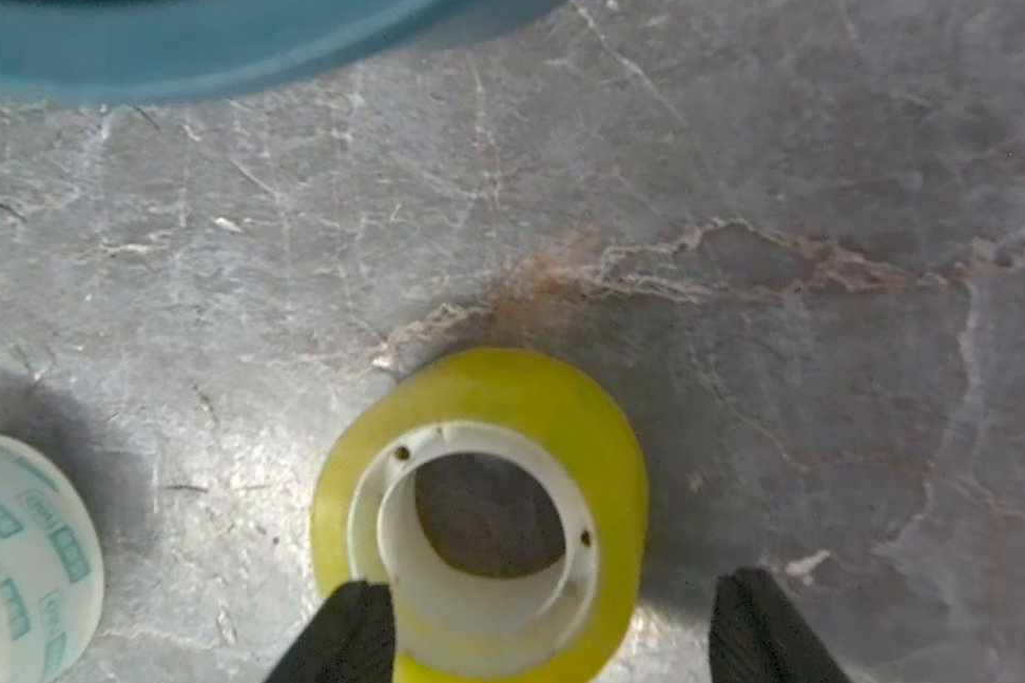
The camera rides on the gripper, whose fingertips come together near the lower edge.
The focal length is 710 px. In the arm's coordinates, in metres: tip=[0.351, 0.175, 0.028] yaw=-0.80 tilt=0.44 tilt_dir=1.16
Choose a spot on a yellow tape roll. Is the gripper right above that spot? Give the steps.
Yellow tape roll: at (500, 644)
Where the gripper would land: (556, 639)
Offset right in the picture ≈ -0.008 m
Offset up in the picture ≈ -0.003 m
Picture right, in the arm's axes = (cos(yaw), sin(yaw)) = (cos(-0.80), sin(-0.80)) = (0.697, -0.717)
Picture up, in the arm's axes = (-sin(yaw), cos(yaw)) = (0.717, 0.697)
Move = offset right · picture right + offset up · picture up = -0.008 · (0.697, -0.717) + (-0.003) · (0.717, 0.697) = (-0.008, 0.004) m
Goal = tip + move = (0.351, 0.175) + (-0.008, 0.004) = (0.343, 0.179) m
Length of the move = √((-0.008)² + 0.004²) = 0.009 m
Lined up (within 0.02 m)? 0.009 < 0.02, so yes
